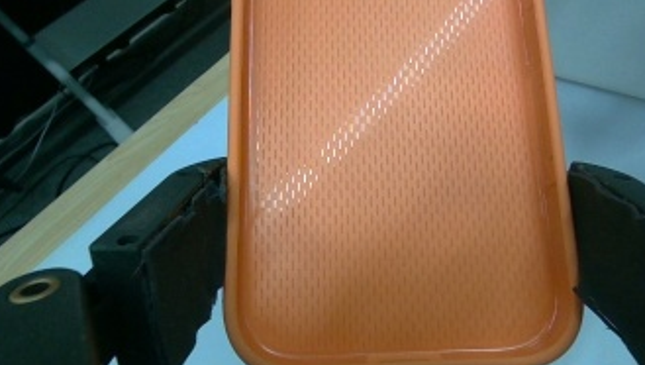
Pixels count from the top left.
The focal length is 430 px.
> How far off is the orange phone case seen at (x=393, y=179) from whoever took this picture?
Approx. 9.1 cm.
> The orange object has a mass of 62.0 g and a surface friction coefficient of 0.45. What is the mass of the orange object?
62.0 g
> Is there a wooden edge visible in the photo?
Yes, on the left.
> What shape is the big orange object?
A rectangle with rounded corners.
> If you stretched a string from the orange phone case seen at (x=393, y=179) straight to pixel (x=510, y=28), how long would it be?
Approx. 4.6 cm.
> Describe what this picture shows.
An orange tray with a textured surface sits between two black gripper fingers above a pale surface with a wooden edge.
> is pixel (x=510, y=28) further away than 24 cm from cam
No.
> What distance is pixel (x=161, y=318) from the camera at?
Approx. 6.7 cm.
